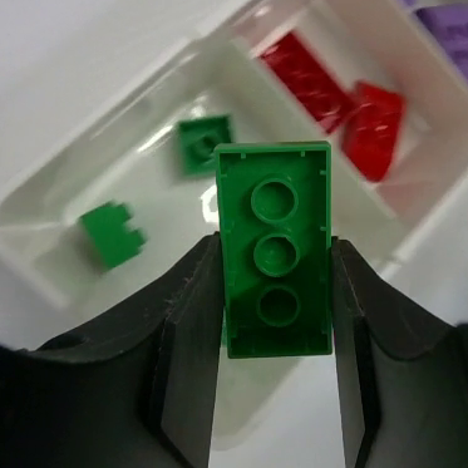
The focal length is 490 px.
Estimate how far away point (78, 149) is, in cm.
21.4
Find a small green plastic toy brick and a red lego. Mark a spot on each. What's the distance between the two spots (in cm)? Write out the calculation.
Small green plastic toy brick: pixel (272, 186), depth: about 14.0 cm
Red lego: pixel (289, 58), depth: about 29.5 cm
Gap in the image plane: about 7.7 cm
Depth gap = 29.5 - 14.0 = 15.5 cm
Straight-line distance = sqrt(gap in the image plane^2 + depth gap^2) = sqrt(7.7^2 + 15.5^2) = 17.3 cm
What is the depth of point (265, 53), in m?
0.292
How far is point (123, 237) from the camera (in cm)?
25.7
